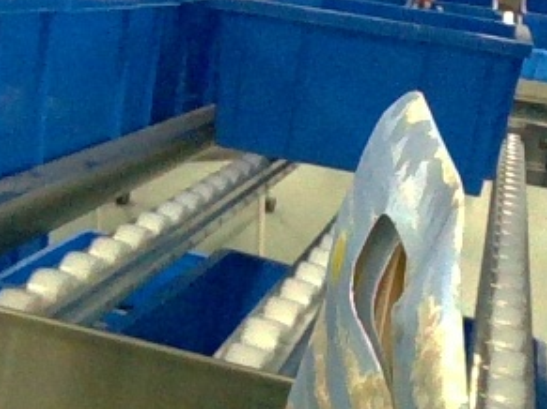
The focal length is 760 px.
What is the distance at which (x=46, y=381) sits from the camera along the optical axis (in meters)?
0.414

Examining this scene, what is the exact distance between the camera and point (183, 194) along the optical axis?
72.4cm

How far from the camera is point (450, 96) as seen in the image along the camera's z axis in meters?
0.796

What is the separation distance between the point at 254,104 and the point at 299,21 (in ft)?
0.335

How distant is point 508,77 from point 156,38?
367mm

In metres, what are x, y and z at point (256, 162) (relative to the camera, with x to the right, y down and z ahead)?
(-0.018, -0.047, 0.880)

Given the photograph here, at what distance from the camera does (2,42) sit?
590 mm

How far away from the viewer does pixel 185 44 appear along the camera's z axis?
880 mm

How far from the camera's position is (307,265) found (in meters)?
0.618

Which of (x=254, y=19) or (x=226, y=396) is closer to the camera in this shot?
(x=226, y=396)

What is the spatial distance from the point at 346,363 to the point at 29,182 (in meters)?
0.563

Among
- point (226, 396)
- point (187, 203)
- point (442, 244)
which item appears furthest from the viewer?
point (187, 203)

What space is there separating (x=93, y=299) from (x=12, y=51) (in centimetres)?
20.5

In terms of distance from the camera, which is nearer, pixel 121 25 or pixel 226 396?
pixel 226 396

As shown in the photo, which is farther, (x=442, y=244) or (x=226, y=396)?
(x=226, y=396)

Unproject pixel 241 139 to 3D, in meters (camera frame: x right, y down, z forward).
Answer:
(-0.034, -0.071, 0.864)

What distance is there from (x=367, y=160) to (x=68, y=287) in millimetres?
417

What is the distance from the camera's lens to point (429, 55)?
2.581 ft

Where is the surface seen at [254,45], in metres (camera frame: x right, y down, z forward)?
(-0.018, -0.168, 0.827)

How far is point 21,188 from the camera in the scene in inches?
24.51

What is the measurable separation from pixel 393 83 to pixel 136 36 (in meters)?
0.265

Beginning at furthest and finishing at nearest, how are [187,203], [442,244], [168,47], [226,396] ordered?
[168,47]
[187,203]
[226,396]
[442,244]

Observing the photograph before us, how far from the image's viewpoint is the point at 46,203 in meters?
0.637
